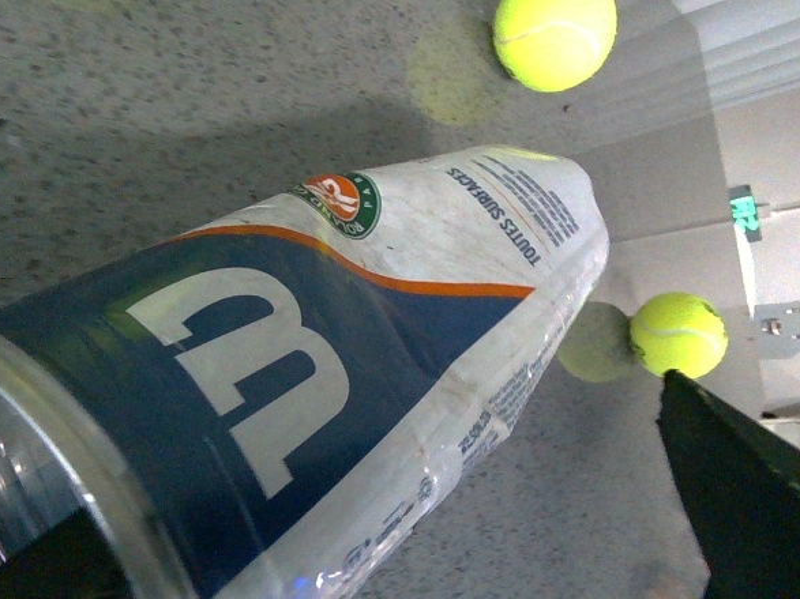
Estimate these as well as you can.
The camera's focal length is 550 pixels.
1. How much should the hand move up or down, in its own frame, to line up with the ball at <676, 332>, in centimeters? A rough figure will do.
Down by 16 cm.
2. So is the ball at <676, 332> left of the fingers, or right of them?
Right.
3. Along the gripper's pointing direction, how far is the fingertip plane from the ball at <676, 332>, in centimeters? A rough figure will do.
Approx. 24 cm.
